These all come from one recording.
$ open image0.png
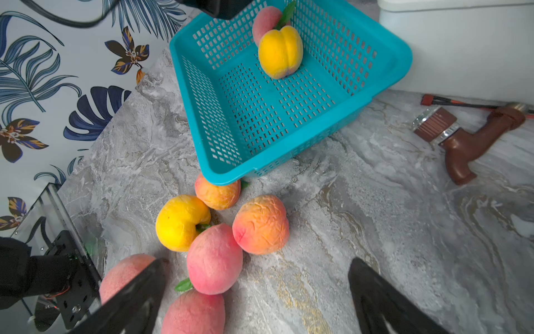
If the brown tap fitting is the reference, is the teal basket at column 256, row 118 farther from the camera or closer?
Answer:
Farther.
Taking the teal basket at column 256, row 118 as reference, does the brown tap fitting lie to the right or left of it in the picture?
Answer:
Right.
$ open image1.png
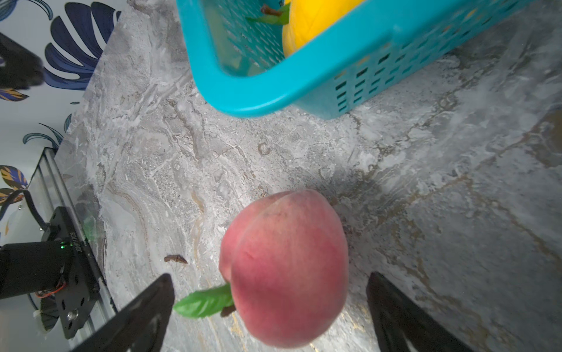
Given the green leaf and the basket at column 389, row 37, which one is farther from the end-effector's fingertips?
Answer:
The basket.
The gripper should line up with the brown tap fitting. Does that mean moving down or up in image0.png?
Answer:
Up.
